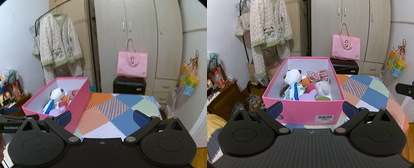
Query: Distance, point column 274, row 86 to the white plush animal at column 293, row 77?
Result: 4.2 inches
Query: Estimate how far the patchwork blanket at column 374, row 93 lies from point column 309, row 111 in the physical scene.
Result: 13.4 inches
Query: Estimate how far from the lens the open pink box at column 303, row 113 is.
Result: 9.2 inches
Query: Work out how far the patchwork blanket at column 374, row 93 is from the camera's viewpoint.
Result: 15.3 inches
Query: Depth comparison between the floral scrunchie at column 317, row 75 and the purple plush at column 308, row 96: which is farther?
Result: the floral scrunchie
